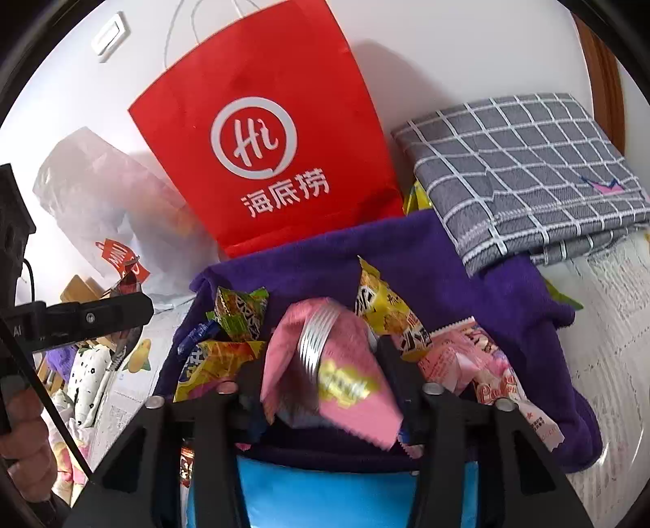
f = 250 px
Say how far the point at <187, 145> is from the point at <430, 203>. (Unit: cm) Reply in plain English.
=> Roughly 25.3 centimetres.
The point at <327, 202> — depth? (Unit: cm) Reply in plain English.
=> Looks like 24.5 centimetres.
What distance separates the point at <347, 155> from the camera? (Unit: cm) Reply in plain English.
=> I'd say 20.9 centimetres.
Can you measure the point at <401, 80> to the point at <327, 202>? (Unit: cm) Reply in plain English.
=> Around 20.9 centimetres.
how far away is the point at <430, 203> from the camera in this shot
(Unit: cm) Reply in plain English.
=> Its depth is about 22.8 centimetres.
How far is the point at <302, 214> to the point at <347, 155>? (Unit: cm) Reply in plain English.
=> roughly 7.9 centimetres
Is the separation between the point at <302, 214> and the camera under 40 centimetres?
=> Yes
